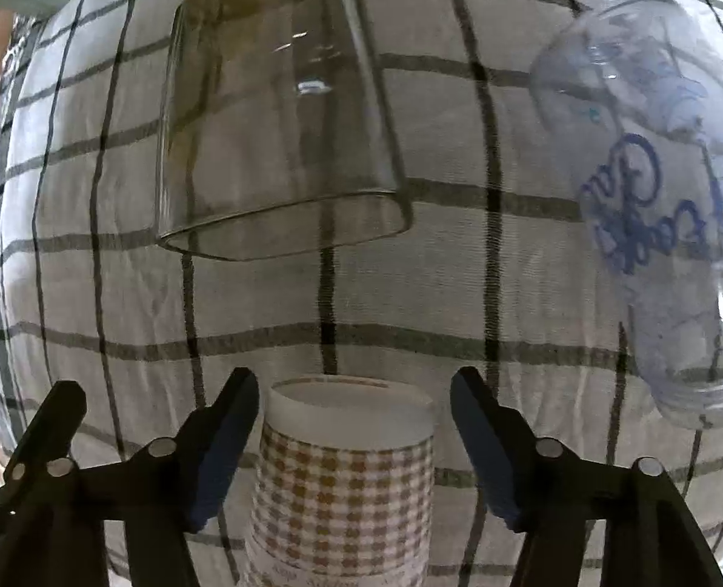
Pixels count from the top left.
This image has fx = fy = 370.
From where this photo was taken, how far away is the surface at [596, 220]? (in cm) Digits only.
8.8
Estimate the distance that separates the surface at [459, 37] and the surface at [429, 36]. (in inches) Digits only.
0.5
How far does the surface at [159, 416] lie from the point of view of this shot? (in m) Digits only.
0.151
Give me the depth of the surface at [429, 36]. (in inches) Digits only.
4.7
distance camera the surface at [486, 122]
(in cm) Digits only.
12.0
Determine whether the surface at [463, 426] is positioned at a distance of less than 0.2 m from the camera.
Yes
